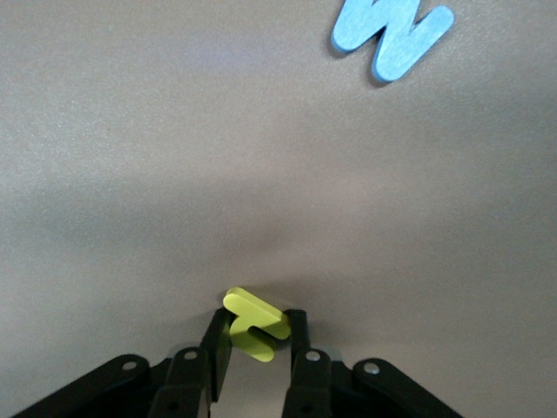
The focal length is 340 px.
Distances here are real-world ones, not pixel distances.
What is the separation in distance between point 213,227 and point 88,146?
6.1 cm

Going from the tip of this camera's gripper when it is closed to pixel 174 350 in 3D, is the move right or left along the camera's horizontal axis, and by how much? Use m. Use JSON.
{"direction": "left", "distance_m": 0.041}

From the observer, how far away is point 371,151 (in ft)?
0.448

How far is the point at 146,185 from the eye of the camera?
14.2cm

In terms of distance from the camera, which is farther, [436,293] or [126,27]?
[436,293]

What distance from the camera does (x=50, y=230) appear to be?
0.147 m

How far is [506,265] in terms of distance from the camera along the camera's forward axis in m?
0.148

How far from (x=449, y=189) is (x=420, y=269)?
3.7cm

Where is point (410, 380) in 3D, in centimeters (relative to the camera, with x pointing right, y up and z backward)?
(4.0, -5.2, -10.5)

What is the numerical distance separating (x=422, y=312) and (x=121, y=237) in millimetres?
139

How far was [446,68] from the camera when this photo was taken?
12.9cm

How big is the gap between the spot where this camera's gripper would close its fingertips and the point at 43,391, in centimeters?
11.1

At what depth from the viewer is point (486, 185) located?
14.0cm

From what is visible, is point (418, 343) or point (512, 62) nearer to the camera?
point (512, 62)

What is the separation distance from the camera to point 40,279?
0.153m

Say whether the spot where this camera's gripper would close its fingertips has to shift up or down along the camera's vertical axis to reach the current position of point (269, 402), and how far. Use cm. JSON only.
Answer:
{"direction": "down", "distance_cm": 3.2}

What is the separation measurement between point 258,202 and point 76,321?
10.4 centimetres

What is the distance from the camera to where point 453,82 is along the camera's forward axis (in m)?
0.130

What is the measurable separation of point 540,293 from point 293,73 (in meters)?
0.146

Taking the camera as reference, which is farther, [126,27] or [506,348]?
[506,348]

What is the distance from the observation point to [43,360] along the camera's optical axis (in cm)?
16.3

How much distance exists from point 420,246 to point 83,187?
14.7 centimetres

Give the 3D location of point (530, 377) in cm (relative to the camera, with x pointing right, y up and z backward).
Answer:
(12.0, -8.0, -16.2)

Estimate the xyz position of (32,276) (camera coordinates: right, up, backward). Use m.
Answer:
(-0.113, -0.029, -0.152)

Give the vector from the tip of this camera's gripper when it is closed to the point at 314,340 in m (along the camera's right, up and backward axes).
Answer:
(0.026, 0.002, 0.006)
